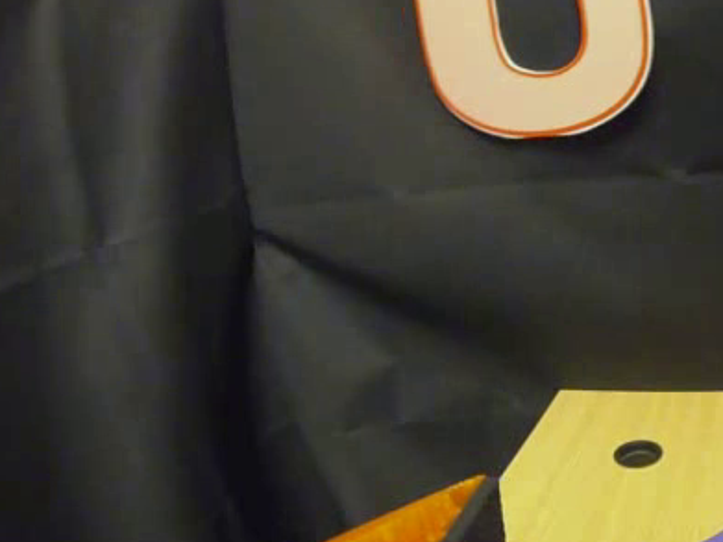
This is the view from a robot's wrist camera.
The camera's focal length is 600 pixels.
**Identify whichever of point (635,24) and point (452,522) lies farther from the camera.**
point (635,24)

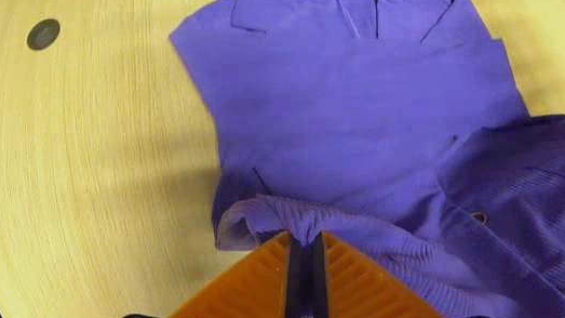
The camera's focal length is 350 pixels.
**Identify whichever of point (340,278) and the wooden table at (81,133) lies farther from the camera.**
the wooden table at (81,133)

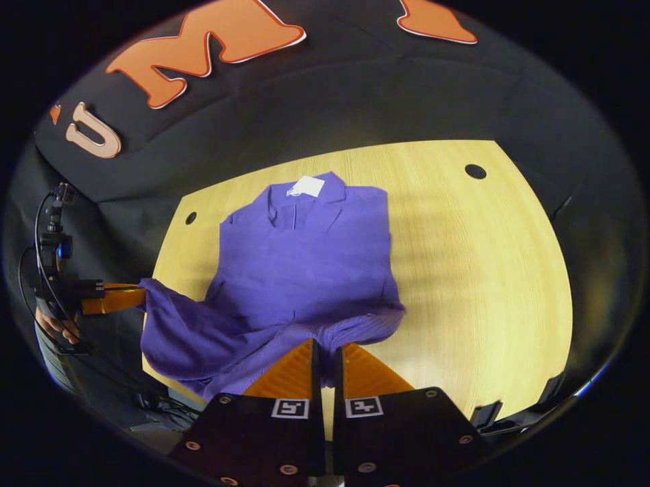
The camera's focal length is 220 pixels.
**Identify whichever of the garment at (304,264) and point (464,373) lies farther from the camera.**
the garment at (304,264)

